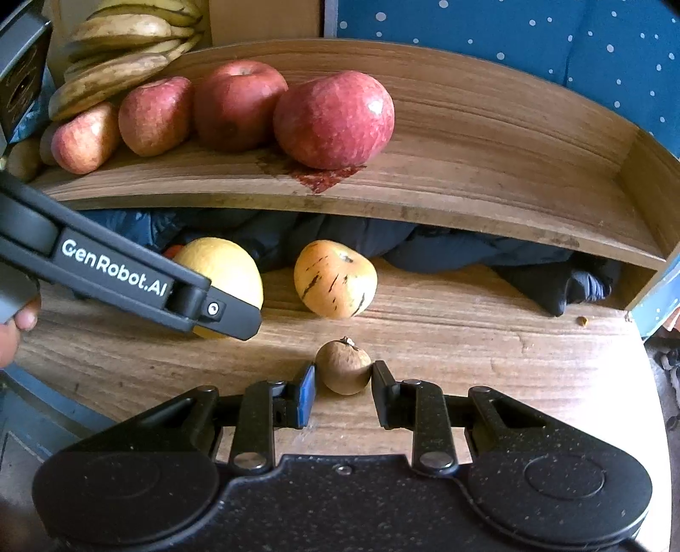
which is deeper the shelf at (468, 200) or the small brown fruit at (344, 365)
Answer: shelf
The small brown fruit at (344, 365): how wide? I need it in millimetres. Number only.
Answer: 27
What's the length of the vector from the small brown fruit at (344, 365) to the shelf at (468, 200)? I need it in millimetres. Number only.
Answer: 115
